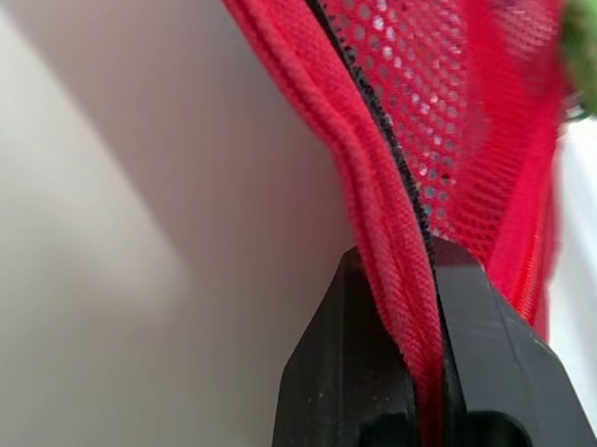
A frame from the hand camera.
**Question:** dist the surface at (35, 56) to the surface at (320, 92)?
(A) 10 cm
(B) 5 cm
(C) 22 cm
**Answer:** (B) 5 cm

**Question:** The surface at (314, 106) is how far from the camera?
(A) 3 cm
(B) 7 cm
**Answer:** (B) 7 cm

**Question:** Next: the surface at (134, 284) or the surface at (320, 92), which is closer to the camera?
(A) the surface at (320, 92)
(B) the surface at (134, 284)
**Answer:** (A) the surface at (320, 92)

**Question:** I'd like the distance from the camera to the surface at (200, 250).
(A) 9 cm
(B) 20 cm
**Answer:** (A) 9 cm

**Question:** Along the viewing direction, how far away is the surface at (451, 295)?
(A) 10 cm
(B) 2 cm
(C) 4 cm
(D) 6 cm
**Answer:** (D) 6 cm

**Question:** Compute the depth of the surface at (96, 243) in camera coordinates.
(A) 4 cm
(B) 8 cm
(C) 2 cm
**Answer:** (B) 8 cm

